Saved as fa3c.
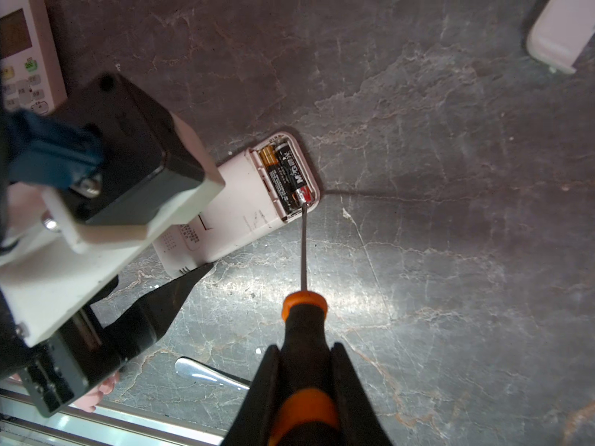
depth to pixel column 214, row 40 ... 18 centimetres
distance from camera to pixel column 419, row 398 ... 18 centimetres
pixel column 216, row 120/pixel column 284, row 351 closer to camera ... pixel column 284, row 351
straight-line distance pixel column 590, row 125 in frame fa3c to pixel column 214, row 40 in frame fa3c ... 24 centimetres
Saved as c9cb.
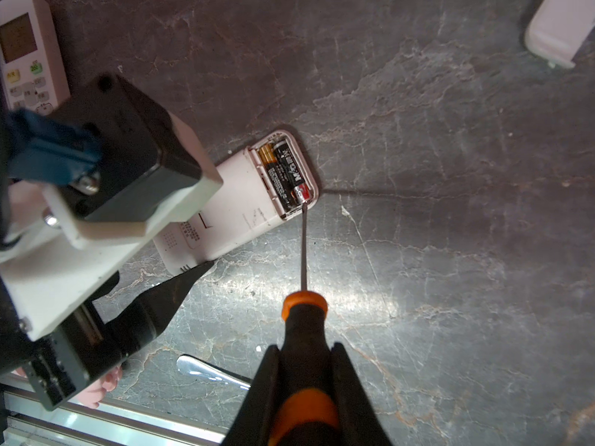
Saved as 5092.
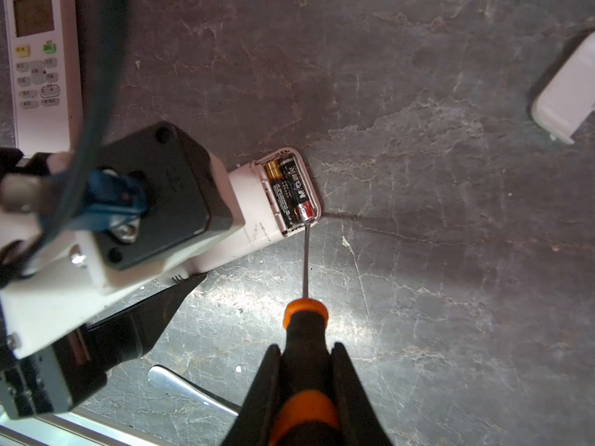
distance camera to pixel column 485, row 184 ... 16 centimetres
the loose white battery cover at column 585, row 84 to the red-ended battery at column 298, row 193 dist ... 18 centimetres
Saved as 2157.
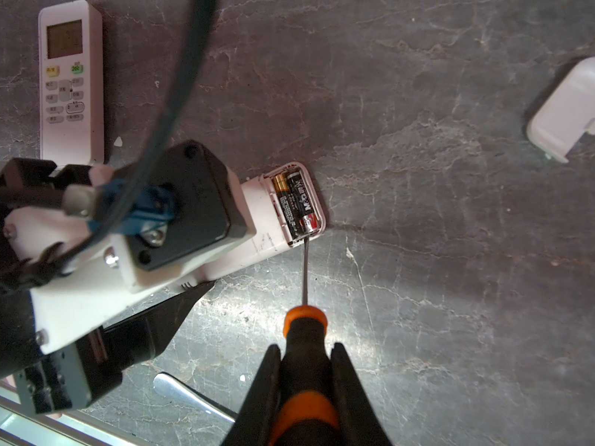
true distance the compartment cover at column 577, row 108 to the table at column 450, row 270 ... 12 centimetres
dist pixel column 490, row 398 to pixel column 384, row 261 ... 11 centimetres
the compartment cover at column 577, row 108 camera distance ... 15 centimetres
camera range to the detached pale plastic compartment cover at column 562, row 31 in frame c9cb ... 13 centimetres
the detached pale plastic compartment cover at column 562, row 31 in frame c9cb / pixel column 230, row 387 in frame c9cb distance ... 32 centimetres
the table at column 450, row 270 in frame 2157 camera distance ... 17 centimetres
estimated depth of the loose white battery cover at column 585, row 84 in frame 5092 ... 14 centimetres
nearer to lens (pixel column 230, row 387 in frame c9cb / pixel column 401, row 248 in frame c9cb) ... pixel column 401, row 248 in frame c9cb
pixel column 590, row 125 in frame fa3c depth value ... 14 centimetres
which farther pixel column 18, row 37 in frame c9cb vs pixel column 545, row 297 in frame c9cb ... pixel column 18, row 37 in frame c9cb
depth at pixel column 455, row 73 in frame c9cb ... 15 centimetres
